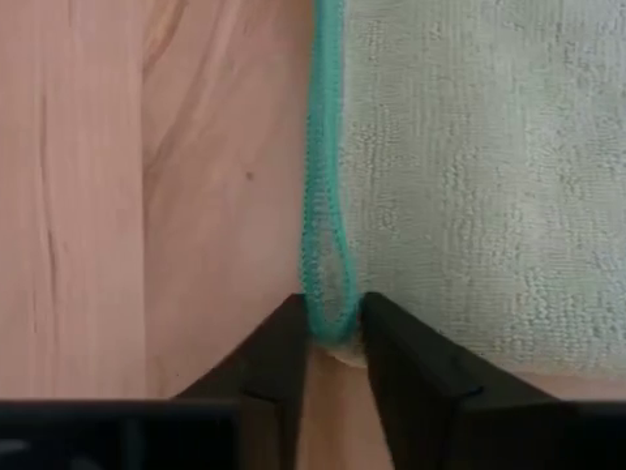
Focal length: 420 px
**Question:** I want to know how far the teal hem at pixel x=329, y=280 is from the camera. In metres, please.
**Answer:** ~0.104 m

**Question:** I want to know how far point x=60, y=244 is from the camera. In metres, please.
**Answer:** ~0.108 m

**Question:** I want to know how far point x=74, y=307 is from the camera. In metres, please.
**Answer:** ~0.106 m

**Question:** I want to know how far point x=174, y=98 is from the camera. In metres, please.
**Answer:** ~0.115 m

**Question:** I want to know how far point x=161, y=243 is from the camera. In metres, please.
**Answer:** ~0.109 m

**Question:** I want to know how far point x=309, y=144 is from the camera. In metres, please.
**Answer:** ~0.111 m

